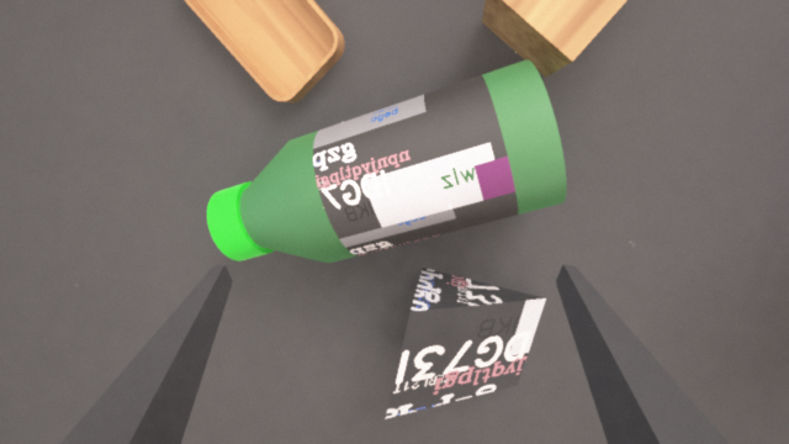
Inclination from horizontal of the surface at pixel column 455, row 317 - 39°
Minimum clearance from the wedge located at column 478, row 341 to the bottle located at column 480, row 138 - 20 mm
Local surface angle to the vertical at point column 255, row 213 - 62°
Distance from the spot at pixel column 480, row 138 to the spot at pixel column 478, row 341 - 87 mm
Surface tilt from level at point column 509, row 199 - 39°
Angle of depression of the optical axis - 74°
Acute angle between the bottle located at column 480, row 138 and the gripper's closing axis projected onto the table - 17°
